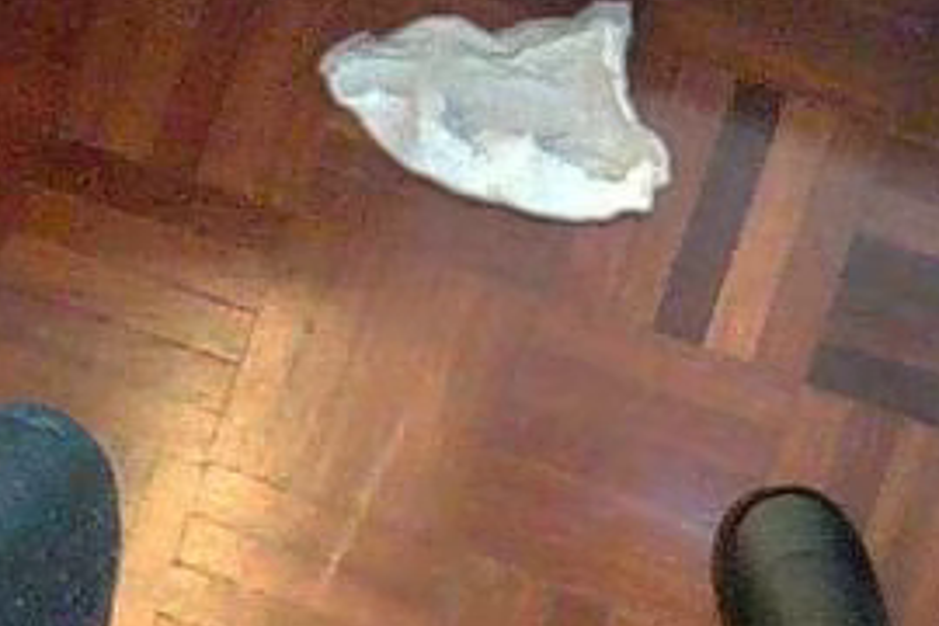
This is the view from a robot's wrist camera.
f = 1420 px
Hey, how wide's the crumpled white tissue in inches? roughly 3.4 inches
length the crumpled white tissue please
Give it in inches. It's 5.1 inches long.
